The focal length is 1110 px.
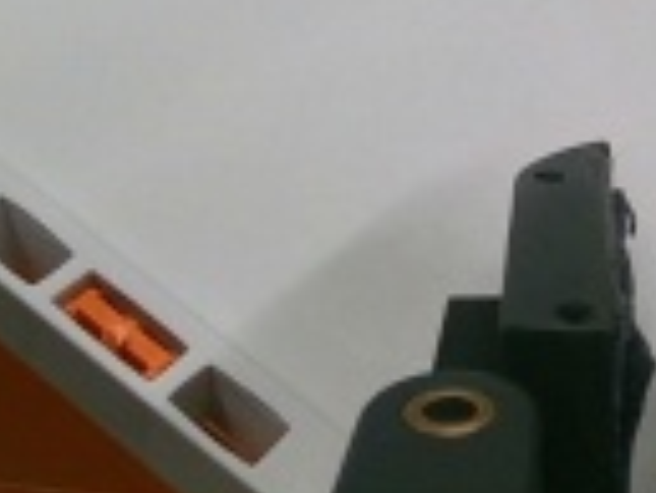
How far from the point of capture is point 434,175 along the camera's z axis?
0.109 m

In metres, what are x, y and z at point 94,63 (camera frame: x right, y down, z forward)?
(-0.024, -0.019, 0.124)

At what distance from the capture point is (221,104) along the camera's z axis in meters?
0.122

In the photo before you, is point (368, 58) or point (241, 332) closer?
point (241, 332)

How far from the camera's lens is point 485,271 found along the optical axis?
9.7 cm

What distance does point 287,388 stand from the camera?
90mm

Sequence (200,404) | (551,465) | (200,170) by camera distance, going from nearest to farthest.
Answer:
(551,465) → (200,404) → (200,170)

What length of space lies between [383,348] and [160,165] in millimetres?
36

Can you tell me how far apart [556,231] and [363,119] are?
1.65 inches

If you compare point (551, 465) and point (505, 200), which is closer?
point (551, 465)

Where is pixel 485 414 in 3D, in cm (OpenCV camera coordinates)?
(1.0, 1.1, 7.1)

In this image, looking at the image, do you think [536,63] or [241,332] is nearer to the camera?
[241,332]

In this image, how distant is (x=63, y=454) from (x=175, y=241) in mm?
43

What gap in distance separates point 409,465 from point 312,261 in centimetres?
3.9

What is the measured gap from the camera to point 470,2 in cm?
13.3

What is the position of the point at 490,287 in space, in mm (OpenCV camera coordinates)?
(14, 4, 96)

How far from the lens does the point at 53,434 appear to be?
0.449 ft

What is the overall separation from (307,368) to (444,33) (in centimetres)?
5.2

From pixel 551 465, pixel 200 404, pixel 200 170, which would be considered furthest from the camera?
pixel 200 170

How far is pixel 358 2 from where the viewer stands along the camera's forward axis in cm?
13.2

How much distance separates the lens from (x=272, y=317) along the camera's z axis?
0.104 metres

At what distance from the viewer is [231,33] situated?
0.128 meters
